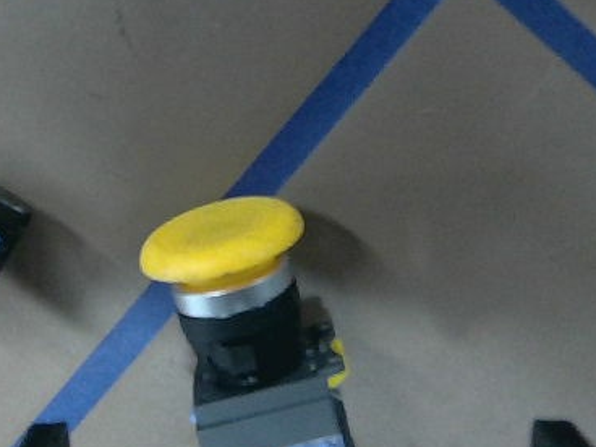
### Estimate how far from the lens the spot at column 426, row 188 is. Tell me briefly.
In camera coordinates, the spot at column 426, row 188 has a depth of 19.5 centimetres.

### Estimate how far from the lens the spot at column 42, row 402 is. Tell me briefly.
In camera coordinates, the spot at column 42, row 402 has a depth of 20.2 centimetres.

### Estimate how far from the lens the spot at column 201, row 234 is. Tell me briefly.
In camera coordinates, the spot at column 201, row 234 has a depth of 16.9 centimetres.

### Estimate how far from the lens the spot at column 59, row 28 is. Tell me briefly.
In camera coordinates, the spot at column 59, row 28 has a depth of 17.8 centimetres.

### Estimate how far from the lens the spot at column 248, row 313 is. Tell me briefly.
In camera coordinates, the spot at column 248, row 313 has a depth of 16.8 centimetres.

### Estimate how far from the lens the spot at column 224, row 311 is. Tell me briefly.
In camera coordinates, the spot at column 224, row 311 has a depth of 16.7 centimetres.

